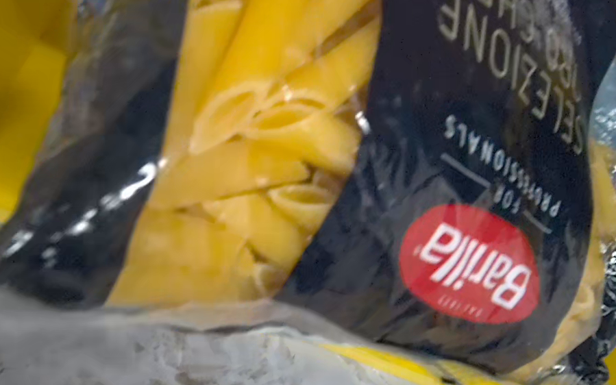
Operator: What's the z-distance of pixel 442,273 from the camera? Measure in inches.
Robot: 4.6 in or so.
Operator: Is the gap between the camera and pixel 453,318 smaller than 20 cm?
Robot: yes
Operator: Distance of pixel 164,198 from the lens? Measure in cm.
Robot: Around 7.2 cm.
